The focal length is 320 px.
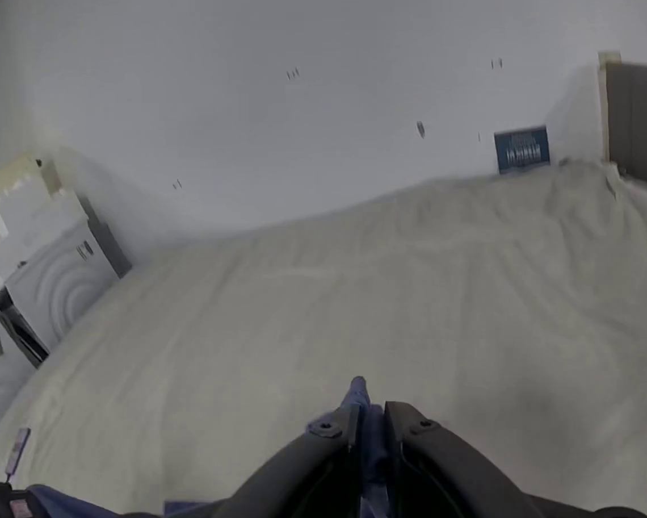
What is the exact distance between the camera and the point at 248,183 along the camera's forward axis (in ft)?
3.869

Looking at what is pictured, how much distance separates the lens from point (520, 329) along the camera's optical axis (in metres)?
0.381

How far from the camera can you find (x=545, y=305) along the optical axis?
389mm

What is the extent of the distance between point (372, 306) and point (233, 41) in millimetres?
960

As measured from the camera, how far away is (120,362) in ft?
2.370

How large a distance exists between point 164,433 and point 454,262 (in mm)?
612

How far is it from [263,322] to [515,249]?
51.1 cm

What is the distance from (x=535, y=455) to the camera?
0.804 feet

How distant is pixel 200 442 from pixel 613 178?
39.59 inches

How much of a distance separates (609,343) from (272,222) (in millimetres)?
1133

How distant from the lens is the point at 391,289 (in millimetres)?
574

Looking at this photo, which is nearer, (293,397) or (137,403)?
(293,397)

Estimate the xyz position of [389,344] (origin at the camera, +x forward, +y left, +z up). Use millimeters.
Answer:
(468, -97, -129)

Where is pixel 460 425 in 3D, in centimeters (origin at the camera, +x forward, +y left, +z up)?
(31.7, -15.3, -19.4)

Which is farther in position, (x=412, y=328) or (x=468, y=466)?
(x=412, y=328)

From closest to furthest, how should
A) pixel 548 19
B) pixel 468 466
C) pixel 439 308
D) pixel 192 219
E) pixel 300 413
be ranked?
pixel 468 466, pixel 300 413, pixel 439 308, pixel 548 19, pixel 192 219

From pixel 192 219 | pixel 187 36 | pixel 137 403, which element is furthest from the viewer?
pixel 192 219

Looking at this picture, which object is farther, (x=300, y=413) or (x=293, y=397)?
(x=293, y=397)

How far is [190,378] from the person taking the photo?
0.574 meters

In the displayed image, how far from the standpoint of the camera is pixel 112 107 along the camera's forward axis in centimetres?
114.2

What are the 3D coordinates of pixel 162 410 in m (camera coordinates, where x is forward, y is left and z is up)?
(0.523, 0.312, -0.276)

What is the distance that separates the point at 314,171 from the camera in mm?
1087

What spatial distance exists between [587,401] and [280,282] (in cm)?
64.8
